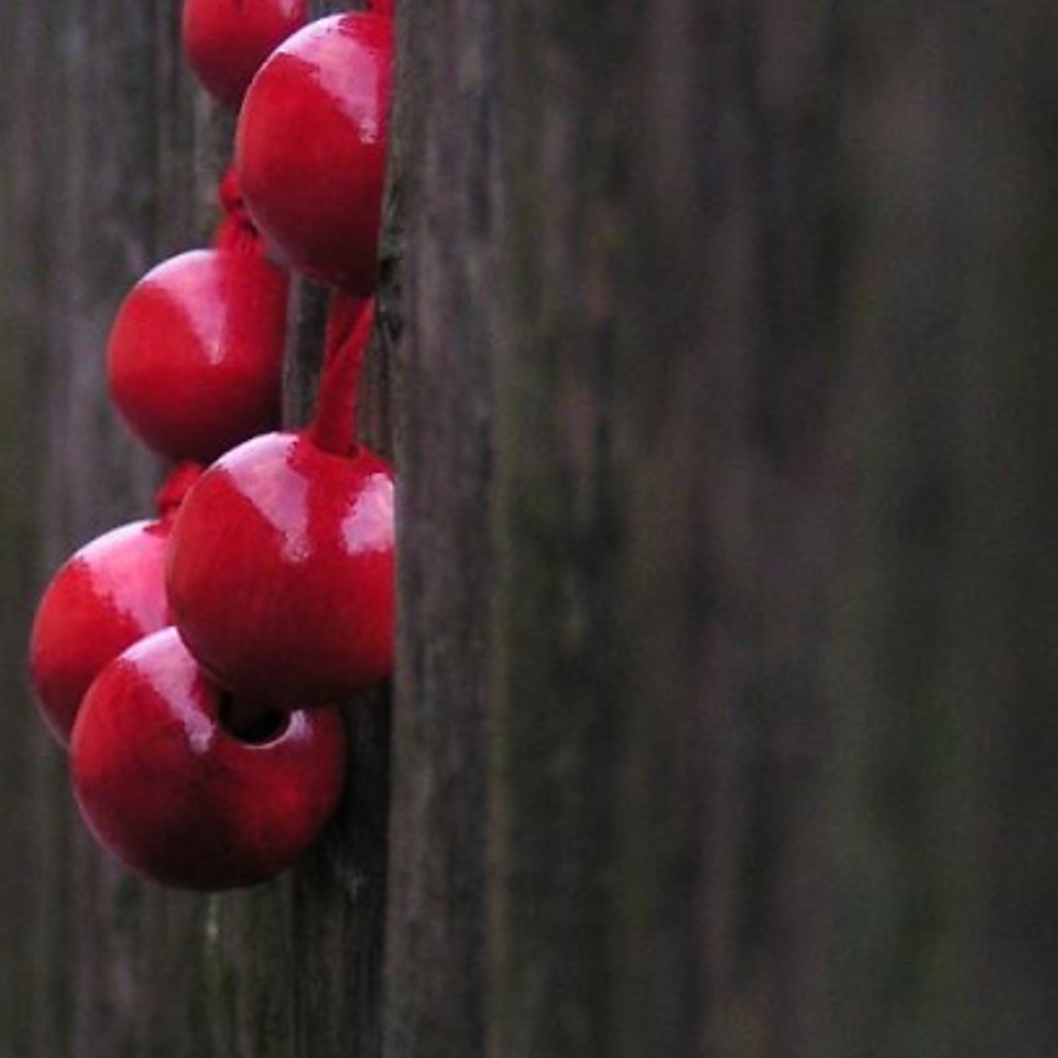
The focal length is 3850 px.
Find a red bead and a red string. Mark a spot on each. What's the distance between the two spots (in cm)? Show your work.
Red bead: pixel (321, 146), depth ≈ 28.3 cm
Red string: pixel (341, 373), depth ≈ 28.5 cm
Difference across the image ≈ 1.7 cm
Depth difference = 28.5 - 28.3 = 0.2 cm
Straight-line distance = √(difference across the image² + depth difference²) = √(1.7² + 0.2²) = 1.7 cm
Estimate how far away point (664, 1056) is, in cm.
22.8
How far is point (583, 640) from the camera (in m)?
0.24
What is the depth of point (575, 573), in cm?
23.9
